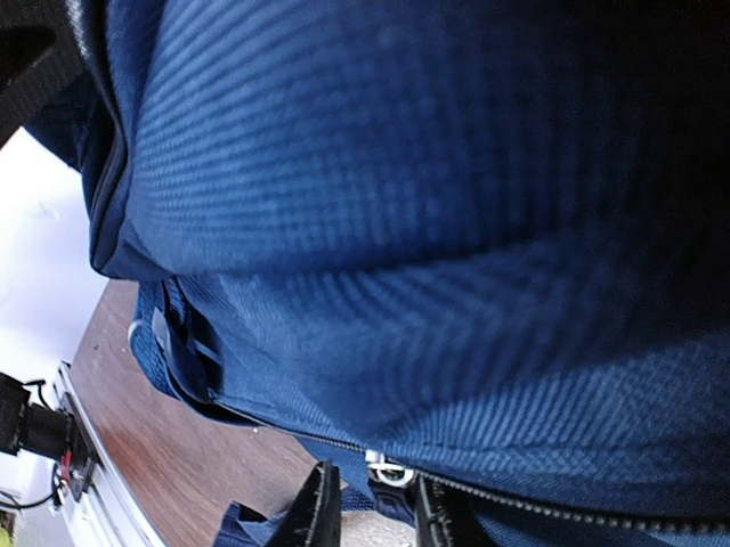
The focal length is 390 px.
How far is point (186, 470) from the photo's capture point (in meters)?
0.23

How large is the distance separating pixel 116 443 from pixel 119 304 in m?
0.21

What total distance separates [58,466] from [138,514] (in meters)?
0.20

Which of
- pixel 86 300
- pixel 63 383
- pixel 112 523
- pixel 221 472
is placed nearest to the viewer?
pixel 221 472

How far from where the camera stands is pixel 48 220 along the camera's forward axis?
47.6 centimetres

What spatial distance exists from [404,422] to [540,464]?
0.99 inches

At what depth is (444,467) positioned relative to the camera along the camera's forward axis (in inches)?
2.60

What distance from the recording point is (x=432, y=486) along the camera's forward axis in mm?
75

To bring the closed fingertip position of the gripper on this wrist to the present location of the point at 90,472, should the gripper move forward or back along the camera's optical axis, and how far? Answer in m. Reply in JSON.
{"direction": "forward", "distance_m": 0.207}

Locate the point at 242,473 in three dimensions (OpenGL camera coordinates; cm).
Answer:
(-7.8, -12.4, -20.5)

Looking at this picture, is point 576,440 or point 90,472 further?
point 90,472

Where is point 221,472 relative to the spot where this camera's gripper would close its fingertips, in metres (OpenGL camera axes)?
(-0.098, -0.075, -0.122)

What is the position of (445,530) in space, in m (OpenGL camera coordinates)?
(0.014, -0.048, -0.059)

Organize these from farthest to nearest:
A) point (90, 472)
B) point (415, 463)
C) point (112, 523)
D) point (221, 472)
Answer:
point (90, 472)
point (112, 523)
point (221, 472)
point (415, 463)

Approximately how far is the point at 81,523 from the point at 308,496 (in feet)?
1.37

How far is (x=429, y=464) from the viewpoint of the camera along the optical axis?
0.07m

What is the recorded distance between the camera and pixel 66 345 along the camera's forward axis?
1.683 feet

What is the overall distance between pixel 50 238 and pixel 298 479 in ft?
1.95

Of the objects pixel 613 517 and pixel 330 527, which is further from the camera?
pixel 330 527

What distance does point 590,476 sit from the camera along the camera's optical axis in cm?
5.1

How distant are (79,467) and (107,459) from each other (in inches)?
2.45

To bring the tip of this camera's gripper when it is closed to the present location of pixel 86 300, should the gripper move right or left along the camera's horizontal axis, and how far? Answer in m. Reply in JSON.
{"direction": "left", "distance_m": 0.489}

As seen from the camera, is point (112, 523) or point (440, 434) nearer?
point (440, 434)

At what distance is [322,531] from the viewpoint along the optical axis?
65mm

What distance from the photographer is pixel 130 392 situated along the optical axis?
323mm

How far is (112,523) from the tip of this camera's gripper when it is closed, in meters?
0.34

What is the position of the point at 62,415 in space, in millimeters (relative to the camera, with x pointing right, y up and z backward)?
(-377, -176, -345)
